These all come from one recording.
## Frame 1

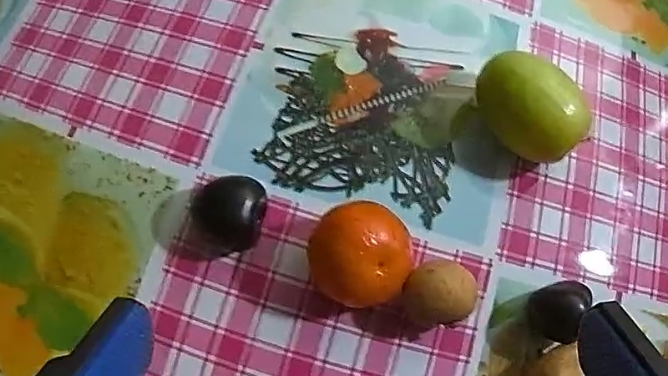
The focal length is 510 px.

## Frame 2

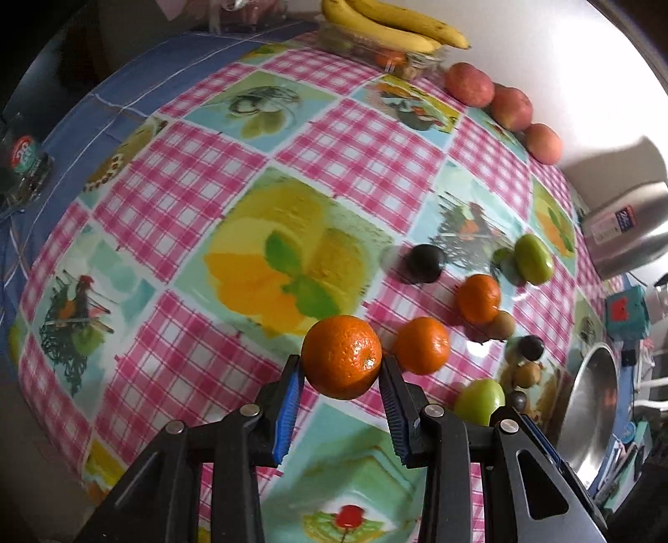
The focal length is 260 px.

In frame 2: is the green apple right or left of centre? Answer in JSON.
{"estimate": "right"}
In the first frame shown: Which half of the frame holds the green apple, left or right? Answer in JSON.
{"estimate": "right"}
